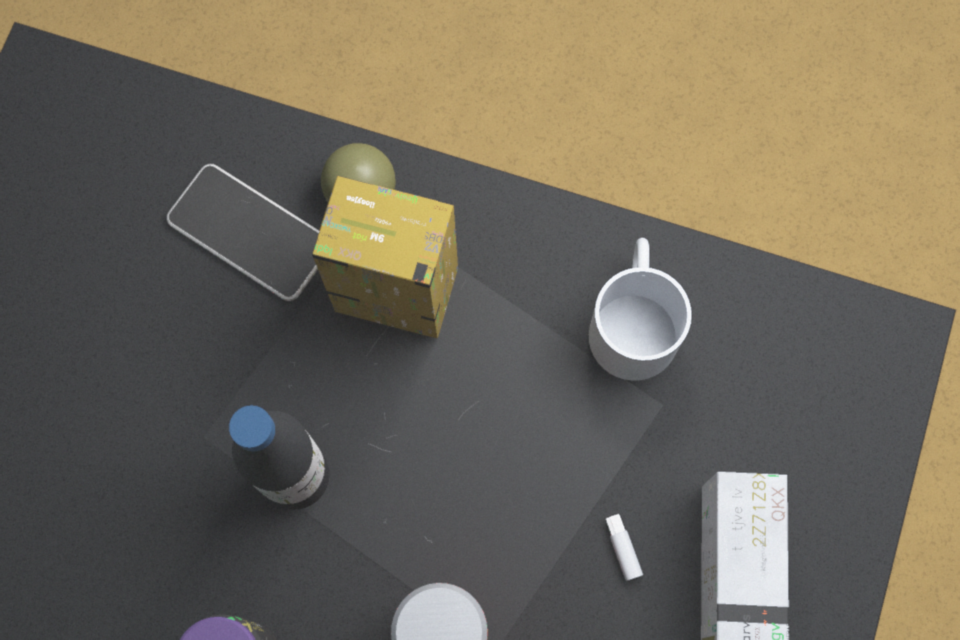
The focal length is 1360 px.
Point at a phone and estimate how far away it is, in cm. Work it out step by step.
Position in the image: (247, 231)
Edges: (185, 190), (313, 273)
Size in pixels = sqrt((313 - 185)^2 + (273 - 190)^2) = 153 px
Real size: about 14.4 cm
Depth = focal length * real size / size in pixels = 1360 * 14.4 / 153 = 128.0 cm
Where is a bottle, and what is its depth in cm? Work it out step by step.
Position in the image: (278, 457)
Edges: (249, 482), (303, 429)
Size in pixels = sqrt((303 - 249)^2 + (482 - 429)^2) = 76 px
Real size: about 5.8 cm
Depth = focal length * real size / size in pixels = 1360 * 5.8 / 76 = 103.8 cm
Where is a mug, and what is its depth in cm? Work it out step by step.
Position in the image: (639, 320)
Edges: (605, 368), (671, 278)
Size in pixels = sqrt((671 - 605)^2 + (368 - 278)^2) = 112 px
Real size: about 9.8 cm
Depth = focal length * real size / size in pixels = 1360 * 9.8 / 112 = 119.0 cm
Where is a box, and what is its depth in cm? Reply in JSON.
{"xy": [387, 256], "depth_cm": 106.1}
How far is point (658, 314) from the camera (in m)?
1.218
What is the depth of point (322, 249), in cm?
106.3
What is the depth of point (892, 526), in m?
1.173
